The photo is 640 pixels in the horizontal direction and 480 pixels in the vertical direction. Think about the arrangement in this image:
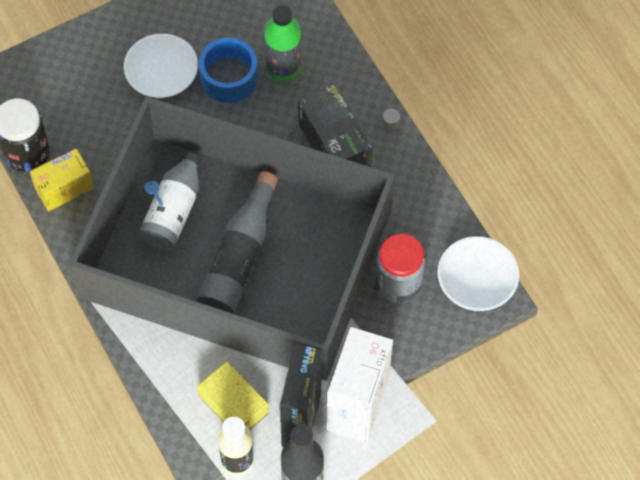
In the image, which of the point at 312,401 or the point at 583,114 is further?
the point at 583,114

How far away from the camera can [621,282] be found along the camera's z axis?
3.432 metres

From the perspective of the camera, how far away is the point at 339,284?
274.9 centimetres

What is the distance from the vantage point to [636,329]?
3.391 meters

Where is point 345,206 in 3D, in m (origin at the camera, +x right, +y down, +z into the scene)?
(0.040, -0.052, 2.805)

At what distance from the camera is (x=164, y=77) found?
2.901m

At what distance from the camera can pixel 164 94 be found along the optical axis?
113.28 inches

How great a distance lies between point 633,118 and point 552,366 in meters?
0.560

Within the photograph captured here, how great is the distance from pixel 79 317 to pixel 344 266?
0.808 m

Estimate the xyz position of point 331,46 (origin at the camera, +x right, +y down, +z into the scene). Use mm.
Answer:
(19, -314, 2932)

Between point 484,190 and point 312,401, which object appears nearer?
point 312,401

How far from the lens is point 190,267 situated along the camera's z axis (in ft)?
9.054

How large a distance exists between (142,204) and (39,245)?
707 mm

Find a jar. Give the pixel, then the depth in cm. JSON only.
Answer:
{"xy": [400, 268], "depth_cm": 264.5}

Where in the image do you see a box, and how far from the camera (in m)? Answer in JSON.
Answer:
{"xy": [301, 390], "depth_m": 2.485}

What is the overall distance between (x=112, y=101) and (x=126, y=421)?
0.696 m

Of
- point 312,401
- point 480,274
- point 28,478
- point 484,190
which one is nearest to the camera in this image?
point 312,401

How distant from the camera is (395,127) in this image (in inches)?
112.84

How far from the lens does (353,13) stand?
368.5cm
